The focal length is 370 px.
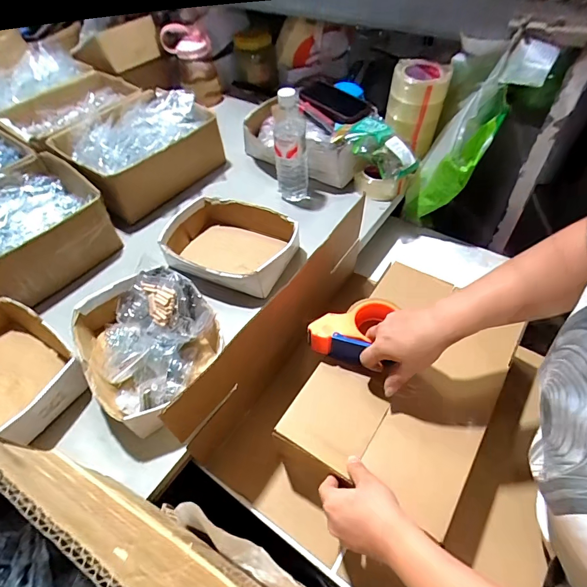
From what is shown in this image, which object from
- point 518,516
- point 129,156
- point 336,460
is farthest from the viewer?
point 129,156

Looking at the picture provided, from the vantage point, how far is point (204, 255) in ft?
2.54

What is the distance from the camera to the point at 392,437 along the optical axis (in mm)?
496

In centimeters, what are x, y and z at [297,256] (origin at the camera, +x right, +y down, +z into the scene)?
(0.9, -7.4, 74.6)

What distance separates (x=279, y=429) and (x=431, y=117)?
67.0cm

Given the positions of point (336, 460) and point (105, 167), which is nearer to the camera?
point (336, 460)

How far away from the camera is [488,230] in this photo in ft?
3.52

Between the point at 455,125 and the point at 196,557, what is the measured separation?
79.2cm

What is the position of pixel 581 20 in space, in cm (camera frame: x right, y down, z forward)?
(45.0, -42.6, 58.6)

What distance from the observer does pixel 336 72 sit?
1.91m

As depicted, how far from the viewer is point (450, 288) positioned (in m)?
0.64

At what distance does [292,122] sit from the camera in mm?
819

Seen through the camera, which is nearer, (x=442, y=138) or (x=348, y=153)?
(x=442, y=138)

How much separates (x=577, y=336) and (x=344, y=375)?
1.019 ft

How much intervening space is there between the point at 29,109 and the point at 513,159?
4.459 ft

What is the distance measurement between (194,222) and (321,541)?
61.8 centimetres

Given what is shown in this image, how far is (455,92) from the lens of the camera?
0.74 m

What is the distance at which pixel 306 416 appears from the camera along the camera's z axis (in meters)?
0.52

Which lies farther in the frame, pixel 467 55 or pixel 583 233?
pixel 467 55

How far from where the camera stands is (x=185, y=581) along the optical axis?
0.851 feet

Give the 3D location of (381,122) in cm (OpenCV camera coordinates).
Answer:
(19.5, -38.0, 83.3)

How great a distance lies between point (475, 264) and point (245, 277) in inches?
20.61

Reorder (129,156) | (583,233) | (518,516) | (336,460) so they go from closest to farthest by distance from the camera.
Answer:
(583,233), (336,460), (518,516), (129,156)
